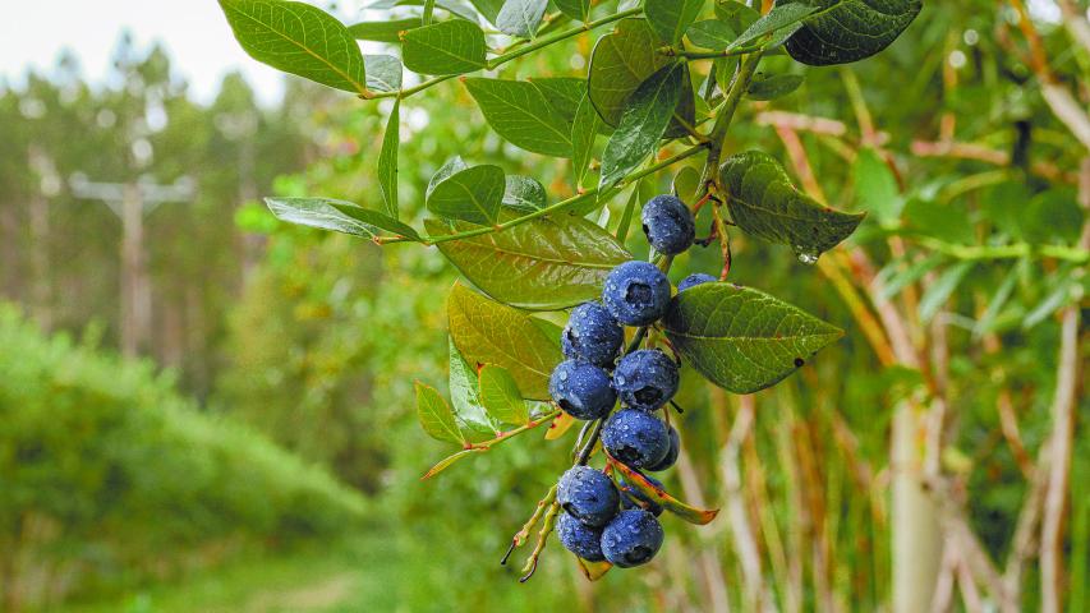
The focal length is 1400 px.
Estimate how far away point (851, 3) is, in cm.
32.8
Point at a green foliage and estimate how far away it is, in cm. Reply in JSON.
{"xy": [743, 335], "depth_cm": 30.7}
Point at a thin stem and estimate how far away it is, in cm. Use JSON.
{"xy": [555, 206], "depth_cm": 32.9}
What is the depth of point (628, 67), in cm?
32.5
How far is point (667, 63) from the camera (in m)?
0.33
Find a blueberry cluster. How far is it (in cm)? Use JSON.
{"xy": [629, 385], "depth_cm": 31.6}
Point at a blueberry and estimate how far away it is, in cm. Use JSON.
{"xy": [637, 293], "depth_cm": 31.5}
